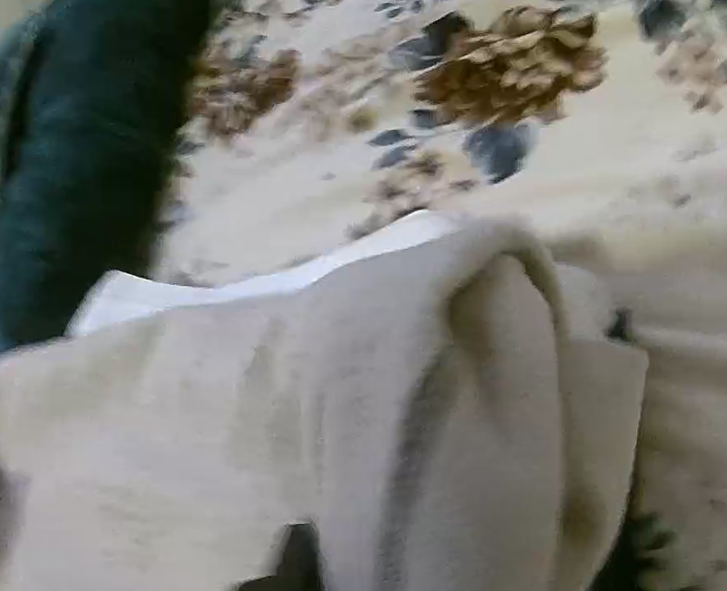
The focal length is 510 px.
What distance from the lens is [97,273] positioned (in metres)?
0.469

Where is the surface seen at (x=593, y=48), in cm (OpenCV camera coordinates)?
(16.9, -20.1, 33.0)

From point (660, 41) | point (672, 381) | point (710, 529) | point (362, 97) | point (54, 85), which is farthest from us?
point (54, 85)

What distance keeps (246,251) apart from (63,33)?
506 mm

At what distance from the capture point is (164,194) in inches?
20.88

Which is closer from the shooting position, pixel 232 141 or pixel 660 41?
pixel 660 41

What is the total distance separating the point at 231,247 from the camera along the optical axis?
0.434m

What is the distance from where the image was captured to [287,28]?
0.538 metres

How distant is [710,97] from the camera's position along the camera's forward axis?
272mm

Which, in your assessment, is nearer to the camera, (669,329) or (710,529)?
(710,529)

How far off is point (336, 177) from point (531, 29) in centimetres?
20.7

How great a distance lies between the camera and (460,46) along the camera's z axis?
39.2 cm

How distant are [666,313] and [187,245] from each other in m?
0.406

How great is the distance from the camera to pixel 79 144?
1.625 feet

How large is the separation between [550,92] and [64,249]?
459 mm

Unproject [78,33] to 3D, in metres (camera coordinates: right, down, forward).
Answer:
(-0.389, -0.391, 0.555)

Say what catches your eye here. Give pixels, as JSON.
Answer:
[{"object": "cloth", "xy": [192, 462]}]

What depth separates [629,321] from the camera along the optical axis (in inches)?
10.15
